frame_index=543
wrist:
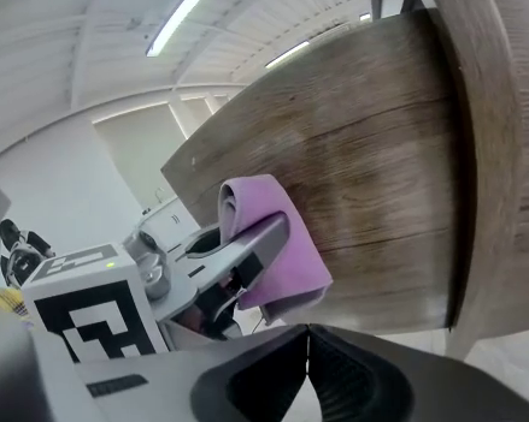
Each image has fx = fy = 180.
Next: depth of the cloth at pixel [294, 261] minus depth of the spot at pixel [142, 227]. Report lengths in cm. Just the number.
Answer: -198.5
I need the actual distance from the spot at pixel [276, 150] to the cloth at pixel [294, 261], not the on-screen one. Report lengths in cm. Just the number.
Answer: 11.2
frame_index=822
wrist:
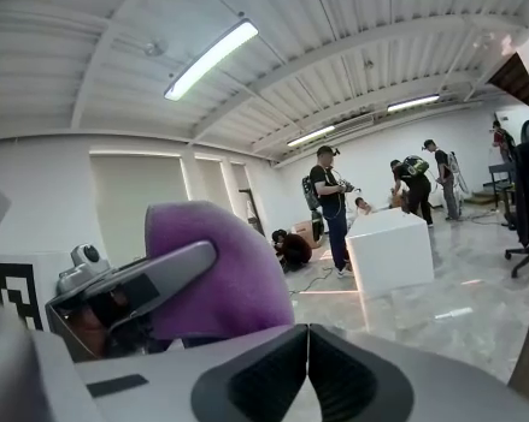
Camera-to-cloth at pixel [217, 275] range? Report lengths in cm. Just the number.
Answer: 15.0
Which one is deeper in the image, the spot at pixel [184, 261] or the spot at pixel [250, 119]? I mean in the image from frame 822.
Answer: spot at pixel [250, 119]
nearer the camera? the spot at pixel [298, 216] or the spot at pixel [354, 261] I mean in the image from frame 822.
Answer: spot at pixel [354, 261]
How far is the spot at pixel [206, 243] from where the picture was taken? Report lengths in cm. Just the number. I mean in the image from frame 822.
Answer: 15.2
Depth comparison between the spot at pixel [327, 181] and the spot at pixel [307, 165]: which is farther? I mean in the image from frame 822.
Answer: spot at pixel [307, 165]
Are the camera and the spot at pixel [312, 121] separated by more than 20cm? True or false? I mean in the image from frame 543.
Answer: False
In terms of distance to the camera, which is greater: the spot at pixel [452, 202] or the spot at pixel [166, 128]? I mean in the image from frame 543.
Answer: spot at pixel [166, 128]
